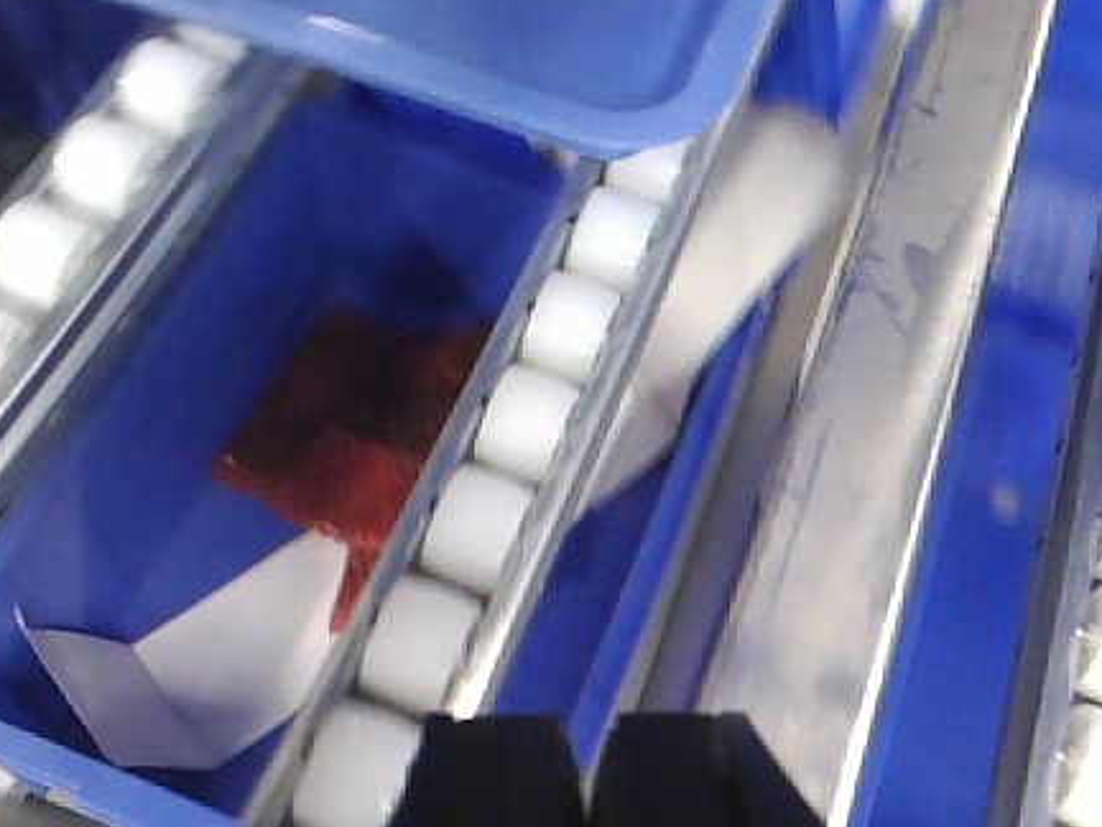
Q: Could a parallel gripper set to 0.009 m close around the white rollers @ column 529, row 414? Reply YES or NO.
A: NO
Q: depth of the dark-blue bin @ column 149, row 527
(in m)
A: Approx. 0.833 m
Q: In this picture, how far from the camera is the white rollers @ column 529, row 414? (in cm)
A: Approx. 34.0 cm
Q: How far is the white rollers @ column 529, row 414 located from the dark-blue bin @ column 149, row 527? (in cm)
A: Approx. 56.4 cm
